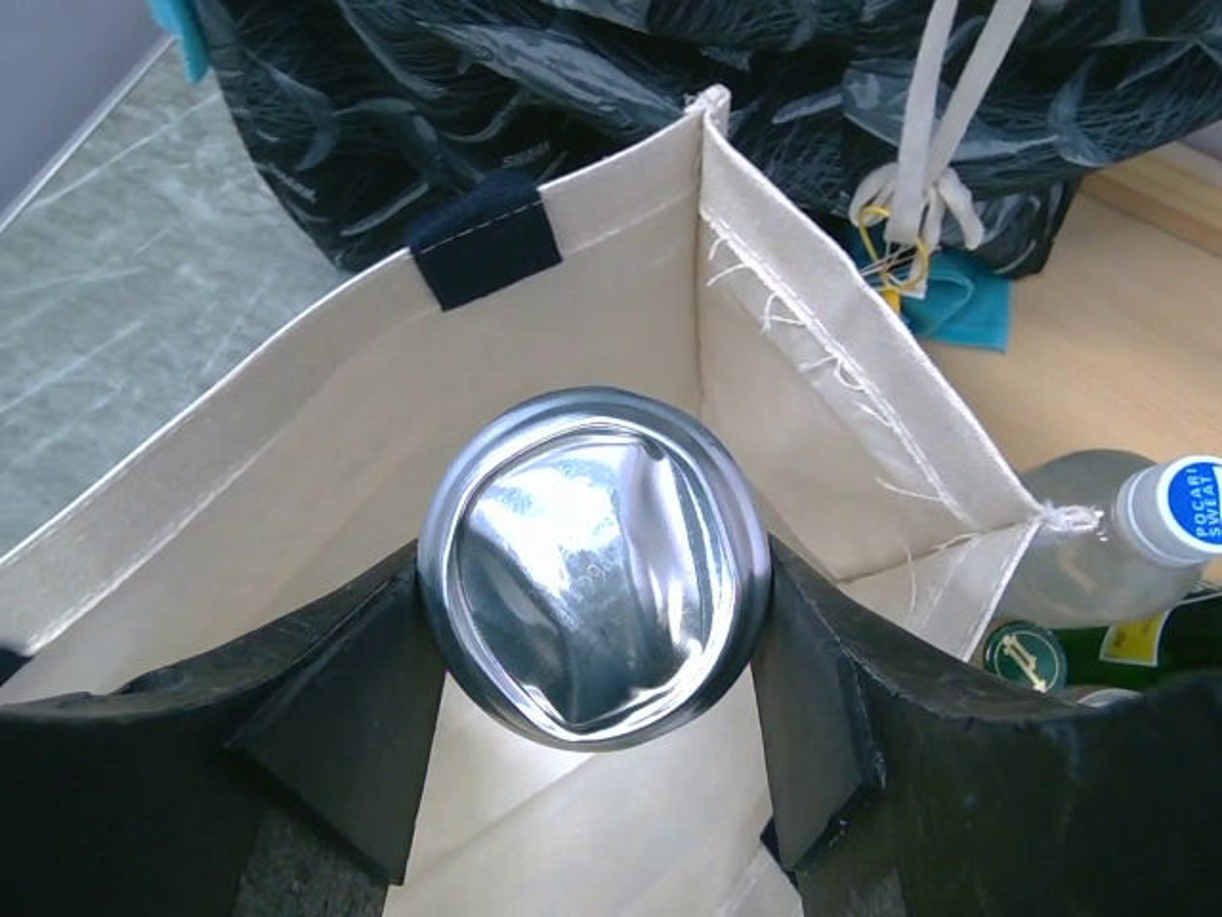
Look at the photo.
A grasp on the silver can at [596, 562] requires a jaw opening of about 5.2 cm.
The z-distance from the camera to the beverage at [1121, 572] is 24.7 cm.
